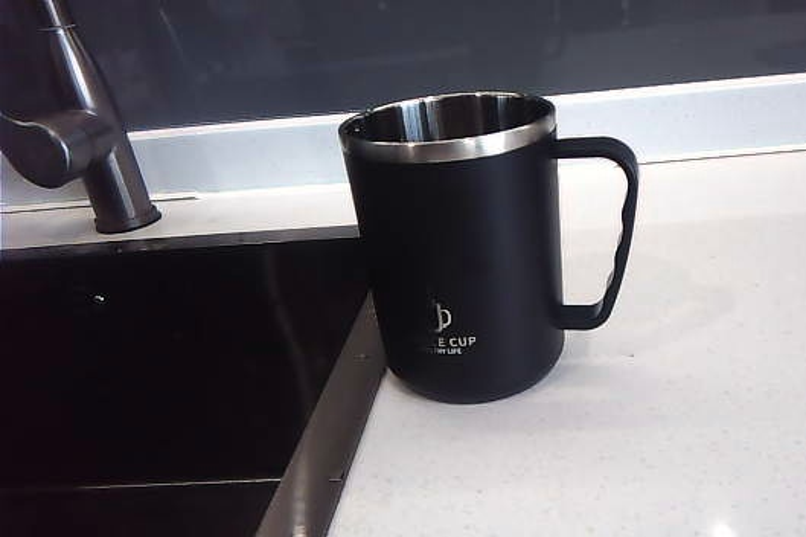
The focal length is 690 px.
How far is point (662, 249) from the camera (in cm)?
42.0
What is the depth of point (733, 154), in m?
0.566
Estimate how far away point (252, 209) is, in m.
0.549
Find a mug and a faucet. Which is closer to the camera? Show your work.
Mug: at (451, 171), depth ≈ 23.9 cm
Faucet: at (79, 141), depth ≈ 47.6 cm
Compare the depths: 23.9 < 47.6
Closer to the camera: mug
